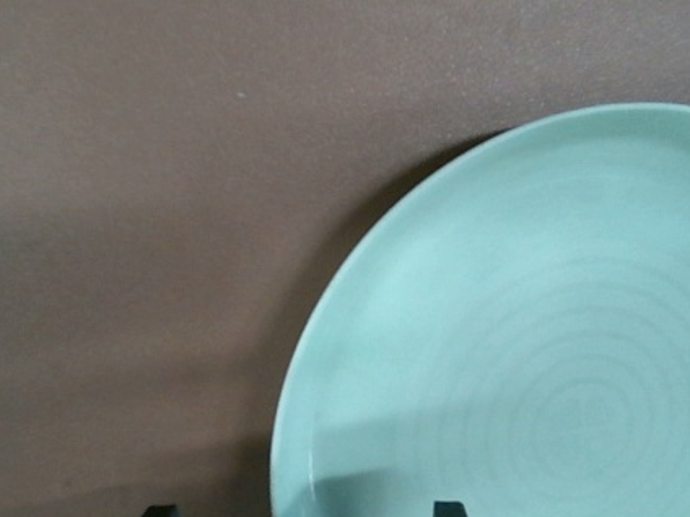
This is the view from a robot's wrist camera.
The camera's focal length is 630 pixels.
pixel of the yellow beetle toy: No yellow beetle toy visible
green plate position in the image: [586, 382]
